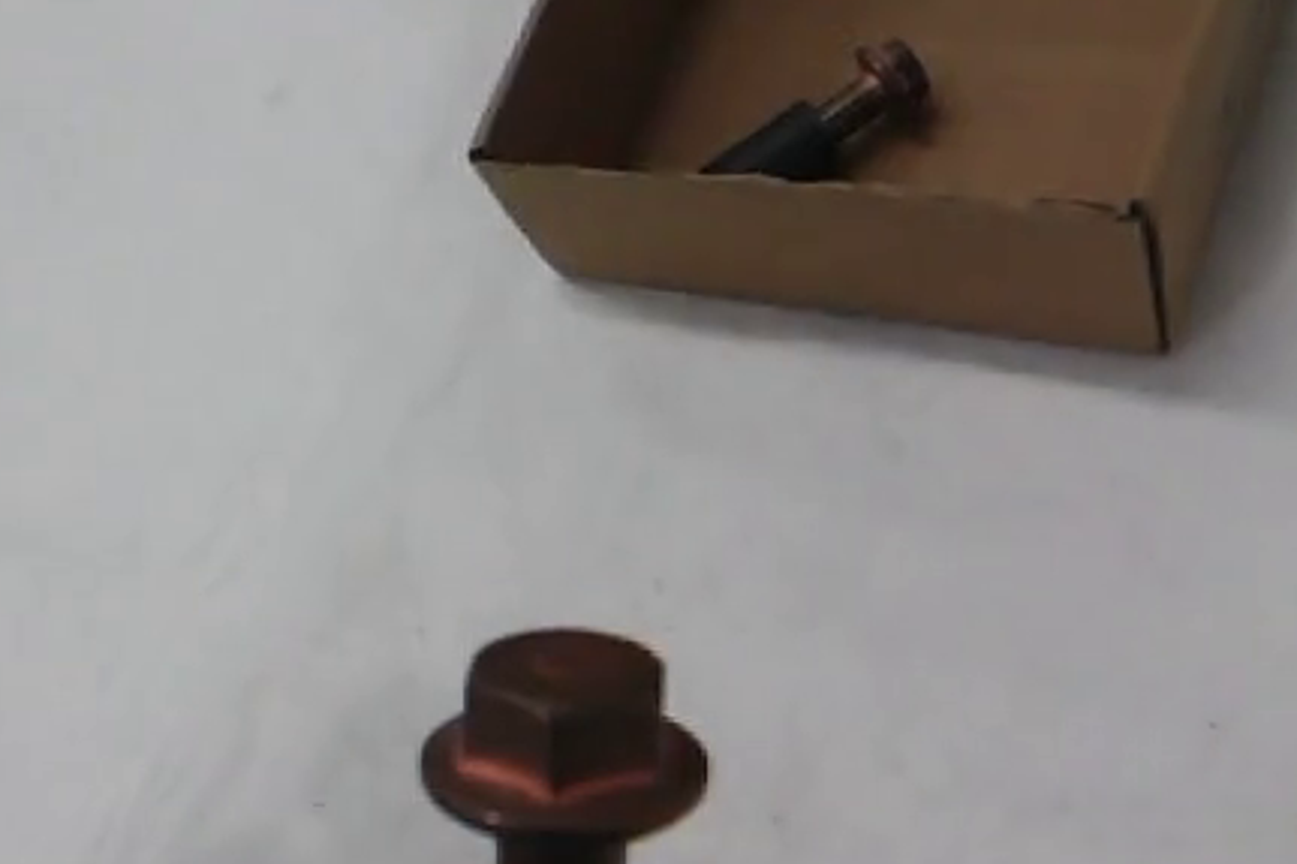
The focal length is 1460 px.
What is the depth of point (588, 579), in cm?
33.7
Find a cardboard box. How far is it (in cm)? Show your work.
Position in the image: (832, 251)
Opposite edges: (523, 30), (1238, 126)
Size in the image = √((1238 − 523)² + (126 − 30)²) = 721 px
Real size ≈ 15.4 cm
Distance = focal length × real size ÷ size in the image = 1460 × 15.4 ÷ 721 = 31.2 cm
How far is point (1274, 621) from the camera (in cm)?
27.5
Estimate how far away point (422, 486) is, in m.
0.367
